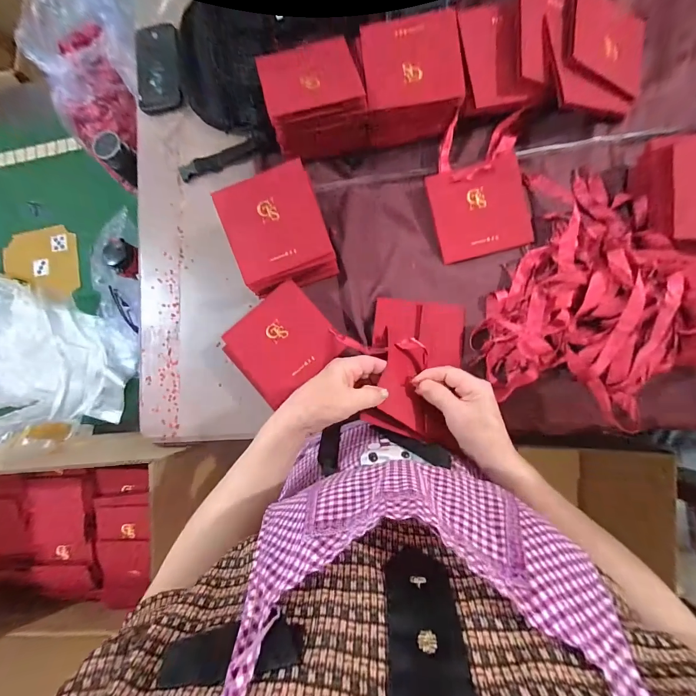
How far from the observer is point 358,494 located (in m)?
0.241

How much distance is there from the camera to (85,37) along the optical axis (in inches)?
28.10

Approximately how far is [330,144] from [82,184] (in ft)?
3.213

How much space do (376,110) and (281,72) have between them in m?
0.147

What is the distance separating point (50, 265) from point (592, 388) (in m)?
1.259

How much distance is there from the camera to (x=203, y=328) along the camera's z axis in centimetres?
59.1

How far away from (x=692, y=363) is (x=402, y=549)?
54.0 centimetres

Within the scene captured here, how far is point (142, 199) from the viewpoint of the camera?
0.606 metres

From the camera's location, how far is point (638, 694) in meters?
0.153

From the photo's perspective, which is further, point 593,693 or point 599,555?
point 599,555

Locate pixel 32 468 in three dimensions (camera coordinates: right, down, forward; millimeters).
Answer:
(-580, 222, 622)

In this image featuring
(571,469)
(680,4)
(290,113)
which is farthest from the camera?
(571,469)

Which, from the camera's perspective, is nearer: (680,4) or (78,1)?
(680,4)

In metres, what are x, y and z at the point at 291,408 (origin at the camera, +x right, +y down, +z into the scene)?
(-0.059, 0.063, 0.352)

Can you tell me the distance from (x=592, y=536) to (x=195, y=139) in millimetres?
781

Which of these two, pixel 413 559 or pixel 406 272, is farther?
pixel 406 272

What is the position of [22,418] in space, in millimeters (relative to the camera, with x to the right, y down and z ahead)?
(-678, 147, 704)

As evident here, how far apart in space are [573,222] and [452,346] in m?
0.249

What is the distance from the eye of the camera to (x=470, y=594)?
0.628ft

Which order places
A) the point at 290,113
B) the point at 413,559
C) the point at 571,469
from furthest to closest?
the point at 571,469 > the point at 290,113 > the point at 413,559

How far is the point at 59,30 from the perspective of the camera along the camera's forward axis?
695 millimetres

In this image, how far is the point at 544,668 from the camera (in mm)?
160

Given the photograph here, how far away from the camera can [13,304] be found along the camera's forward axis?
81.8 cm
